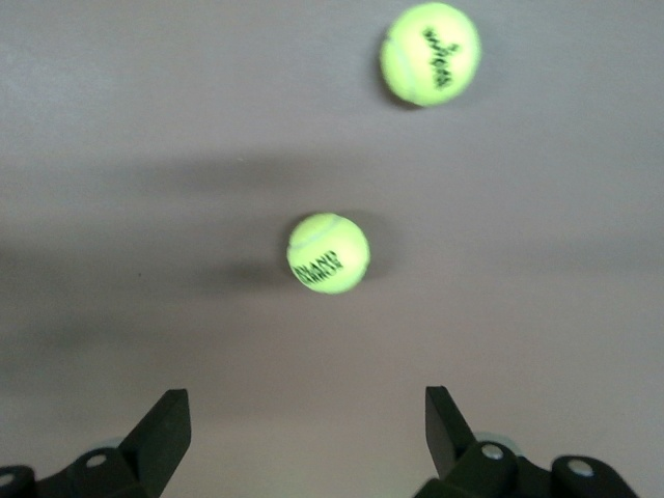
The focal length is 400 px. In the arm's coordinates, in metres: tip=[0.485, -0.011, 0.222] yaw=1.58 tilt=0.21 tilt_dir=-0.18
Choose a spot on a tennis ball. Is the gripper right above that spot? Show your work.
Tennis ball: at (432, 47)
Going straight down, the gripper lands at: (327, 258)
Offset right in the picture ≈ 0.073 m
Offset up in the picture ≈ 0.152 m
Picture right, in the arm's axes = (cos(yaw), sin(yaw)) = (cos(1.58), sin(1.58)) = (-0.009, 1.000)
Picture up, in the arm's axes = (-sin(yaw), cos(yaw)) = (-1.000, -0.009)
Move = offset right × picture right + offset up × picture up = 0.073 × (-0.009, 1.000) + 0.152 × (-1.000, -0.009) = (-0.153, 0.072) m
Target = tip + move = (0.485, -0.011) + (-0.153, 0.072) = (0.332, 0.061) m
Length of the move = √((-0.153)² + 0.072²) = 0.169 m
Lined up (within 0.02 m)? 0.169 ≥ 0.02, so no
